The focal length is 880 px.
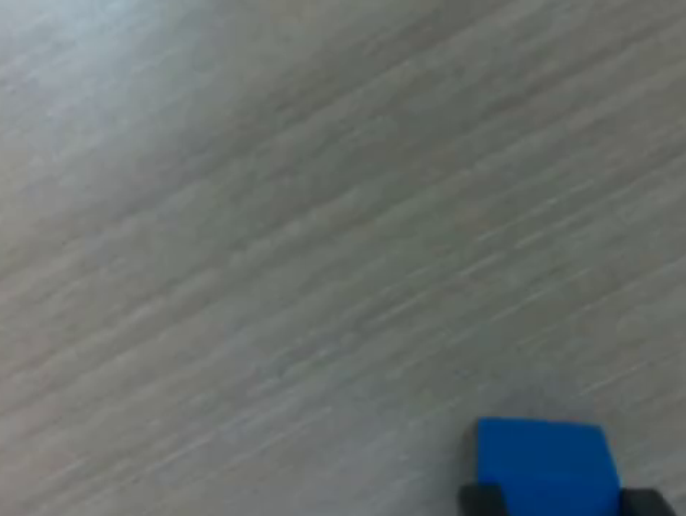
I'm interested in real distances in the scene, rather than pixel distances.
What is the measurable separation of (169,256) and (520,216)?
72 millimetres

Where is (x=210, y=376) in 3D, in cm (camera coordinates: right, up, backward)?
(-2.8, -2.5, -18.7)

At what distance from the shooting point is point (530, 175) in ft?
0.565

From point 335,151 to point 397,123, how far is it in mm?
13

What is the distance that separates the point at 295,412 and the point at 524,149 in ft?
0.237

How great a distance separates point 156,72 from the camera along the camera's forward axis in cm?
17.5

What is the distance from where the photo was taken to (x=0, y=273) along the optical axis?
0.186m

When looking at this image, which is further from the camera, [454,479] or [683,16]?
[454,479]

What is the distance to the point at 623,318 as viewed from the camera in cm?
17.7

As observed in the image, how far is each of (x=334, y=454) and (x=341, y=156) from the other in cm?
6.3

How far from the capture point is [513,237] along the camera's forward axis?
0.175 metres

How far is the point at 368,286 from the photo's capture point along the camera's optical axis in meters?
0.180

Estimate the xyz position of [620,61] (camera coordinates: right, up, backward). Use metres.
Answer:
(0.053, 0.038, -0.166)

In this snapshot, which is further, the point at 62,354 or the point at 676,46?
the point at 62,354

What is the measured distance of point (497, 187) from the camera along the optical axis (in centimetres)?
17.3

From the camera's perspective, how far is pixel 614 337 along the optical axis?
0.582 ft

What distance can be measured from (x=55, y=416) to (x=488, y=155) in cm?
10.6

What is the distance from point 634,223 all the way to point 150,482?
114 millimetres

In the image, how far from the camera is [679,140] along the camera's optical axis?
0.168 metres

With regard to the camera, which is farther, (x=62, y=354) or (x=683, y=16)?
(x=62, y=354)

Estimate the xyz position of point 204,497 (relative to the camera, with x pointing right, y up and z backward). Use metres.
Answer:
(-0.029, -0.051, -0.192)
